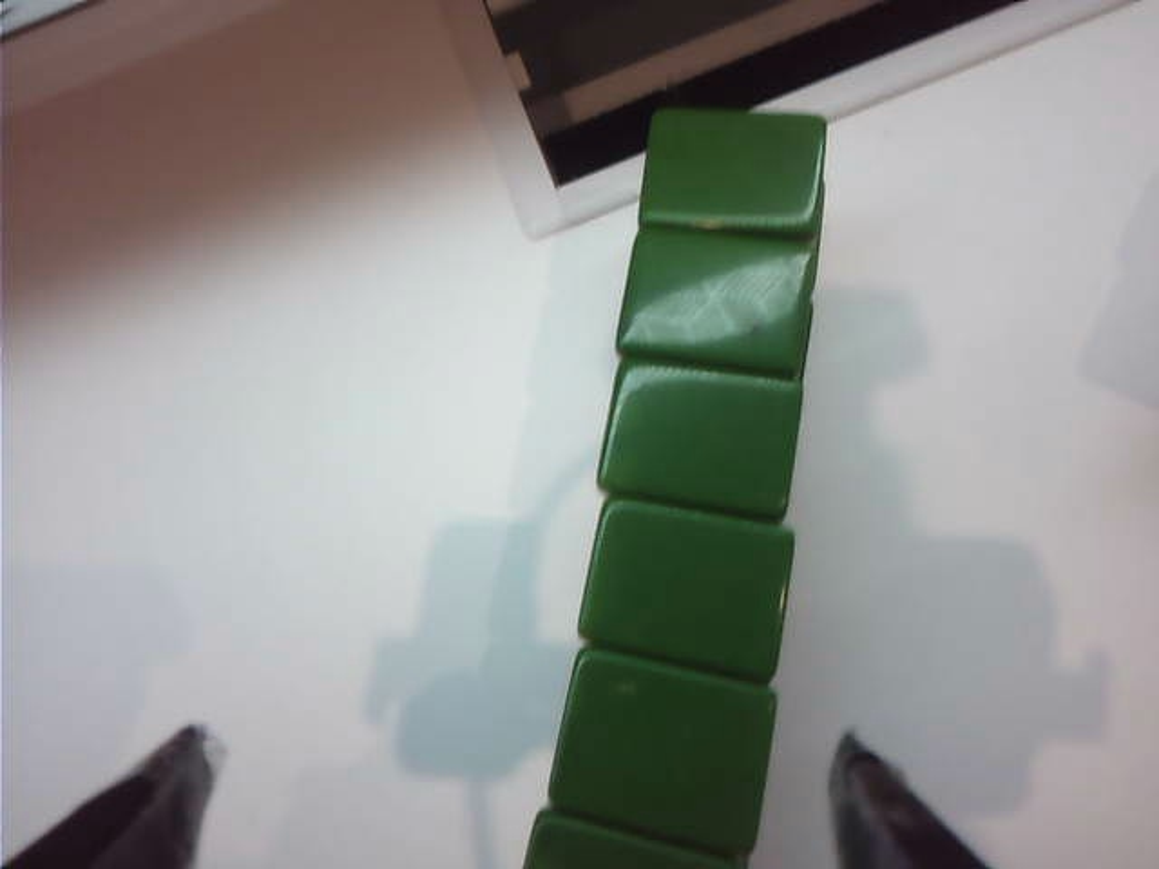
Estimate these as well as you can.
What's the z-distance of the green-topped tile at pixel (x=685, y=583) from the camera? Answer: Somewhere near 17.8 centimetres.
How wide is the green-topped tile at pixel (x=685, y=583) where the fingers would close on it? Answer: Approximately 4.2 centimetres.
